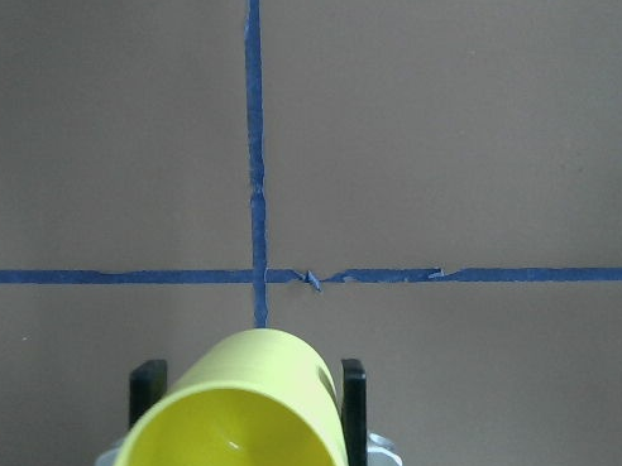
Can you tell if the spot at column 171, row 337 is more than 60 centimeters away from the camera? Nope
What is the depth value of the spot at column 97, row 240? Its depth is about 39.2 centimeters.
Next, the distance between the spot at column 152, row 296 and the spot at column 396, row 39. About 23.5 centimeters.
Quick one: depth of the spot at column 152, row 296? Around 40.3 centimeters.
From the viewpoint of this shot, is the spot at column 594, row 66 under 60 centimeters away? Yep
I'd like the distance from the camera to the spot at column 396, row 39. Estimated at 36.4 centimeters.
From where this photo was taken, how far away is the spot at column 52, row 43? Approximately 35.9 centimeters.
